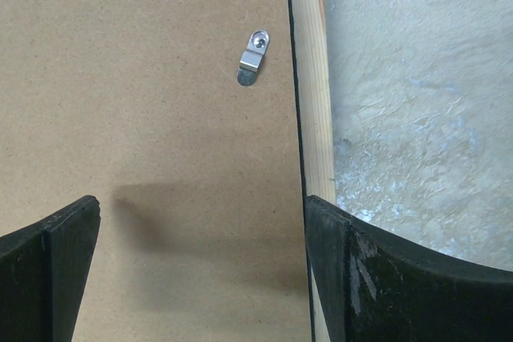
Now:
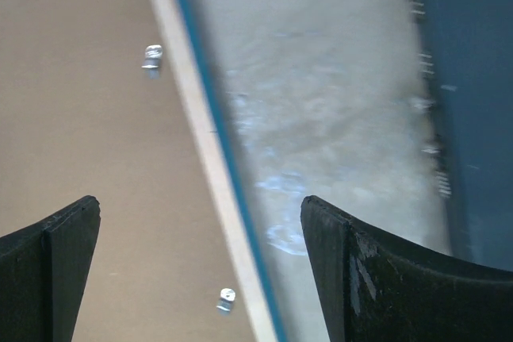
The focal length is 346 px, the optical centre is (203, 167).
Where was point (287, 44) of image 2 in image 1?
[418, 94]
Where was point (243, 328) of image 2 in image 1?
out of view
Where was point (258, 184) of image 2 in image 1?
hidden
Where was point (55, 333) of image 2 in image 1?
on the gripper
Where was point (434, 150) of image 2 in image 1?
out of view
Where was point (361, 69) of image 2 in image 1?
[497, 144]
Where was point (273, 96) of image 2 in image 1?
[385, 150]
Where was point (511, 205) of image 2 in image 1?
out of view
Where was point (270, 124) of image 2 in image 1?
[374, 183]
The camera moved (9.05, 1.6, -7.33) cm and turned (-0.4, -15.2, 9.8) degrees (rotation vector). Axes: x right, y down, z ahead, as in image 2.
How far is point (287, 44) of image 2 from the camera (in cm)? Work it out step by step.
In image 1: (418, 94)
Lens distortion: small
Without the rotation = (418, 94) rotated by (0.4, 15.2, -9.8) degrees = (553, 20)
Parallax in x = 553 - 287 = 266 px
Pixels from centre = 553 - 203 = 350 px
Depth = (focal length * move right - pixels from centre * move ahead) / parallax = (346 * 9.05 - 350 * (-7.33)) / 266 = (3131.3 - (-2565.5)) / 266 = 5696.8 / 266 = 21.4 cm
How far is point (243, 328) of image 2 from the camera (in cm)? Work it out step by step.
In image 1: out of view, so can't triangulate
Depth ≈ 25.1 cm
